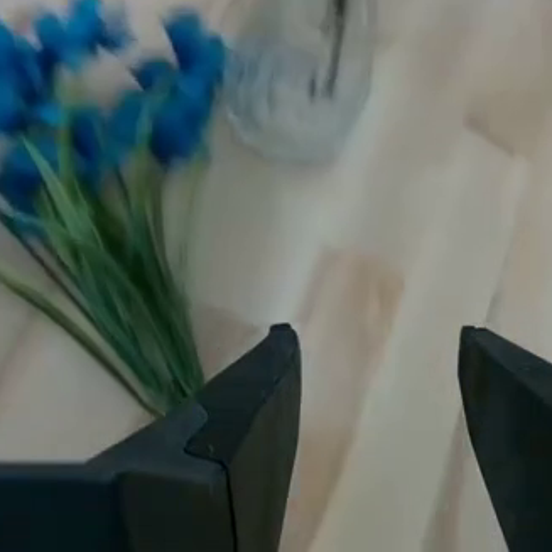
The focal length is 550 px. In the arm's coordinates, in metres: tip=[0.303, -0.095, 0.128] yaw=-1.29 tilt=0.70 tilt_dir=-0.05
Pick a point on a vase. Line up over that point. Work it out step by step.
Vase: at (299, 76)
Where the gripper would land: (275, 391)
Gap right in the picture ≈ 0.007 m
Gap up in the picture ≈ 0.157 m
Picture right, in the arm's axes = (cos(yaw), sin(yaw)) = (cos(-1.29), sin(-1.29)) = (0.277, -0.961)
Picture up, in the arm's axes = (-sin(yaw), cos(yaw)) = (0.961, 0.277)
Move = gap right × picture right + gap up × picture up = 0.007 × (0.277, -0.961) + 0.157 × (0.961, 0.277) = (0.153, 0.037) m
Goal = tip + move = (0.303, -0.095) + (0.153, 0.037) = (0.456, -0.058) m
Length of the move = √(0.153² + 0.037²) = 0.157 m
Lined up already (within 0.02 m)? 0.157 ≥ 0.02, so no
